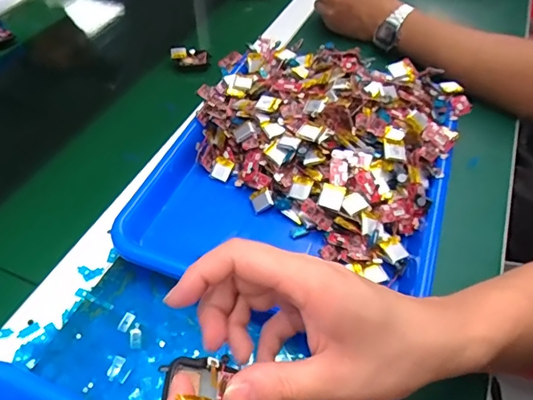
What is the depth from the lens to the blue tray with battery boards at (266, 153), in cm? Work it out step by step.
Edge pixels: (113, 223), (441, 220)
Actual size parallel to the image plane ≈ 31.2 cm
Size in the image = √((441 - 113)² + (223 - 220)²) = 328 px
Focal length ≈ 460 px
Distance = focal length · actual size / size in the image = 460 · 31.2 / 328 = 43.8 cm
